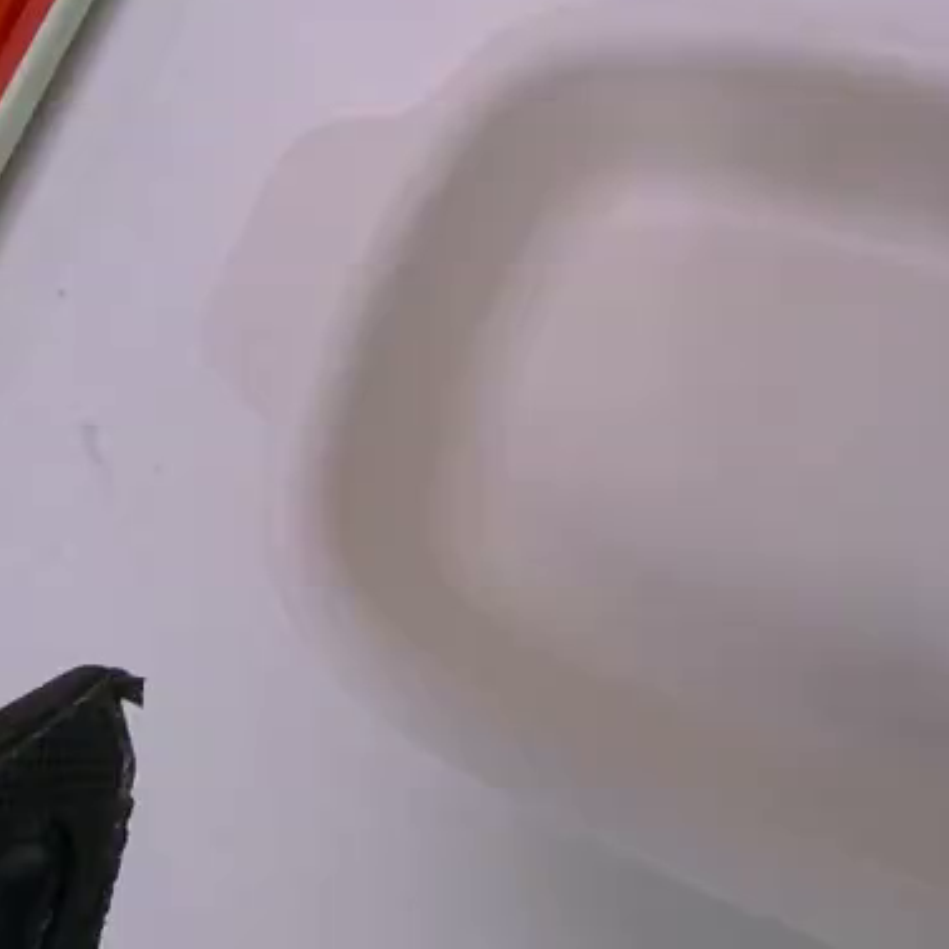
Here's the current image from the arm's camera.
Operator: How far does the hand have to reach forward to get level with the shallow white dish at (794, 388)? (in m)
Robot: 0.109 m.
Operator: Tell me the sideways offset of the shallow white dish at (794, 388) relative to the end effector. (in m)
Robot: Right by 0.039 m.
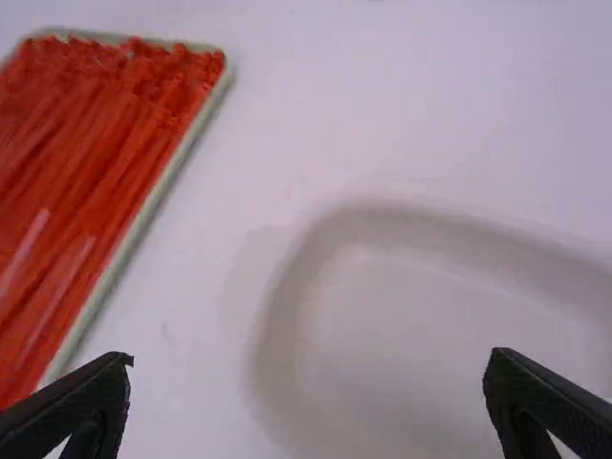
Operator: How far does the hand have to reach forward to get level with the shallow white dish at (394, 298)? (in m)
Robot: 0.113 m.
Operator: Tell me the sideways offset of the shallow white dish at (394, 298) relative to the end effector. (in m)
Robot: Right by 0.050 m.
